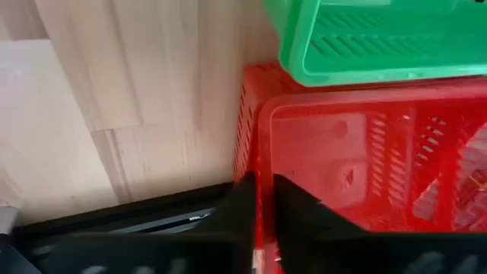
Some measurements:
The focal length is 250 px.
(1) You're trying to reach the green basket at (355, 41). Move left or right? Tell me briefly.
Solution: Right, that's it.
